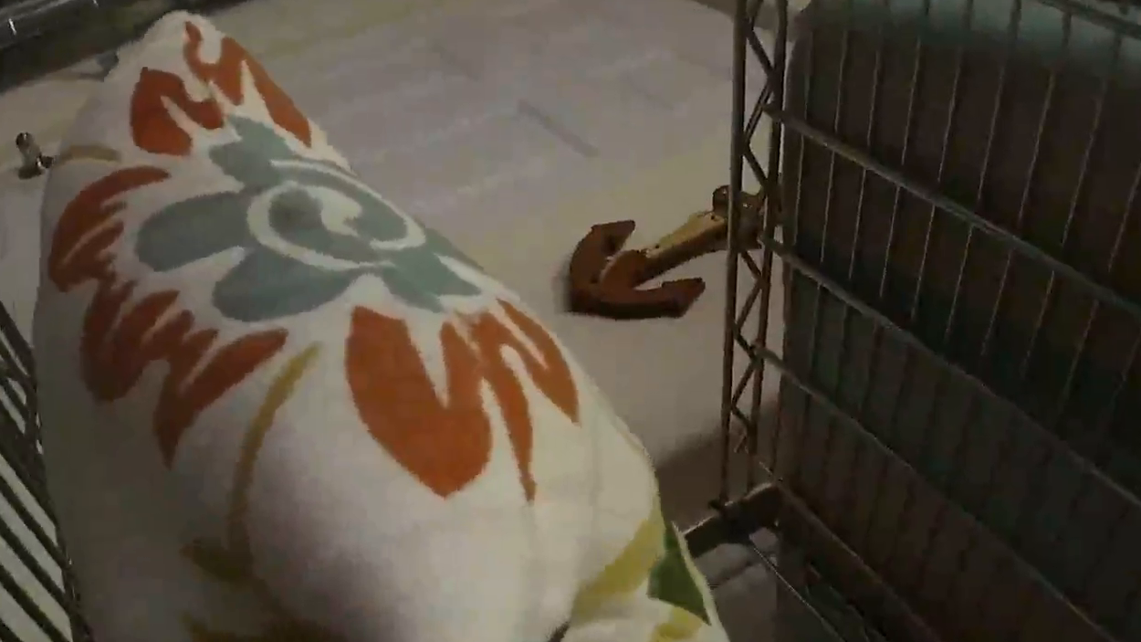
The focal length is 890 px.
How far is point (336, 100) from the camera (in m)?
1.448
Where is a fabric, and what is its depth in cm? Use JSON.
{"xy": [327, 461], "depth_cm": 10.0}
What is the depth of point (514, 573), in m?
0.096
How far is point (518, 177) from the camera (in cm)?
116.8
